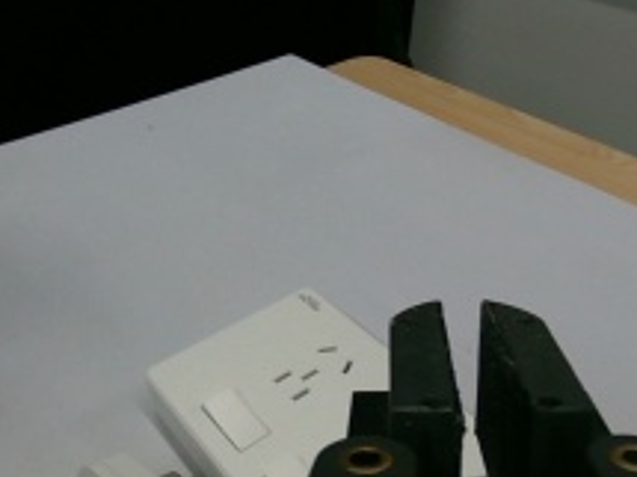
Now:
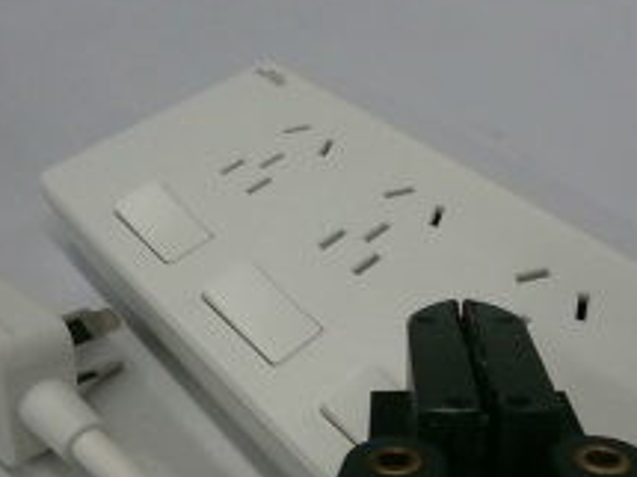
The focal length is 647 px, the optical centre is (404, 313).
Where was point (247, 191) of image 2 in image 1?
[293, 398]
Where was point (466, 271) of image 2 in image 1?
hidden
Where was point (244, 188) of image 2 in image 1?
[291, 395]
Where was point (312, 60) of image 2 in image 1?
[335, 270]
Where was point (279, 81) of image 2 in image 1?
[315, 306]
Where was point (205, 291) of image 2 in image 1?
[265, 474]
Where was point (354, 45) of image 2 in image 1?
[366, 260]
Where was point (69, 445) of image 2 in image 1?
out of view
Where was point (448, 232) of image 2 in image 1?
hidden
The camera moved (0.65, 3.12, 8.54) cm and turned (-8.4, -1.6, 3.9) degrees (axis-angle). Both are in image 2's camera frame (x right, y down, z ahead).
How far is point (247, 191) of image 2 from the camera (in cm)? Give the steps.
Same point in image 1: (293, 398)
Lens distortion: small
Corrected for the turn = (293, 398) rotated by (8.4, 1.6, -3.9) degrees = (315, 309)
Parallax in y = 309 - 191 = 118 px
Pixels from centre = 309 - 313 = -4 px
Depth = (focal length * move down - pixels from centre * move ahead) / parallax = (647 * 3.12 - (-4) * 8.54) / 118 = (2018.64 - (-34.16)) / 118 = 2052.8 / 118 = 17.4 cm
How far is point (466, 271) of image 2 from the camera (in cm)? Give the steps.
Same point in image 1: hidden, so can't triangulate
Depth ~ 14.9 cm
